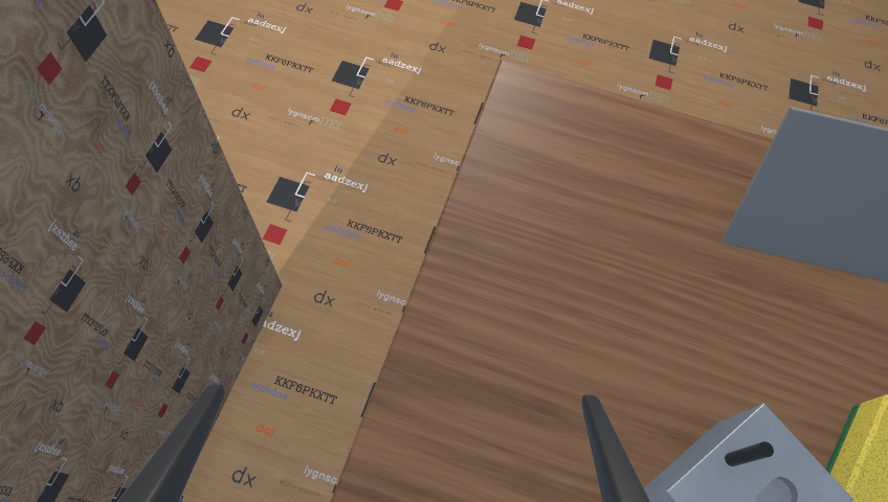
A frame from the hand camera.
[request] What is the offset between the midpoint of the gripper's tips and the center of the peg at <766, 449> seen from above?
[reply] Roughly 157 mm.
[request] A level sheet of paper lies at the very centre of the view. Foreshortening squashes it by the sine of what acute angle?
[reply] Roughly 64°.
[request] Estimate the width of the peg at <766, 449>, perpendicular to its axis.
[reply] Roughly 7 mm.
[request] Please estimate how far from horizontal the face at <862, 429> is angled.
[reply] Roughly 90°.
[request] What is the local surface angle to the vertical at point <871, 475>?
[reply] Roughly 90°.
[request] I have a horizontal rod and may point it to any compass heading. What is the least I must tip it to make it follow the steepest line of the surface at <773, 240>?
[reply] Roughly 60°.
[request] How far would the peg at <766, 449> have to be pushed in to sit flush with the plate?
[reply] Roughly 32 mm.
